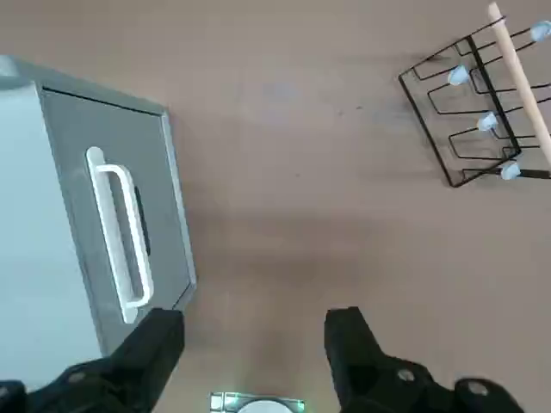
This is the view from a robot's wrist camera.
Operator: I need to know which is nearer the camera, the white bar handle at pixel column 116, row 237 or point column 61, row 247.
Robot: Point column 61, row 247
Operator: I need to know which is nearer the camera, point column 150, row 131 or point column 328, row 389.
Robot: Point column 150, row 131
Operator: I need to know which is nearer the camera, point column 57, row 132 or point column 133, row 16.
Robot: Point column 57, row 132
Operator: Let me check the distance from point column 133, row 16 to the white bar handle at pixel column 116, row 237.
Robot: 412 millimeters
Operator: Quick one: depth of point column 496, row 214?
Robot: 617 millimeters
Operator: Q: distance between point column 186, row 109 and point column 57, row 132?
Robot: 309 millimeters
